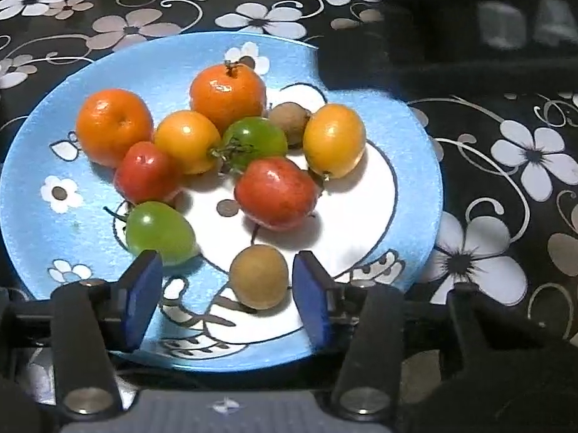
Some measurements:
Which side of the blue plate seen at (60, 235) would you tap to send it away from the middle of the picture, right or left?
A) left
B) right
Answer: B
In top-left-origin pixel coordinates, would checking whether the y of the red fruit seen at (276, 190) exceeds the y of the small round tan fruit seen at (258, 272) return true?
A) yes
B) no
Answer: B
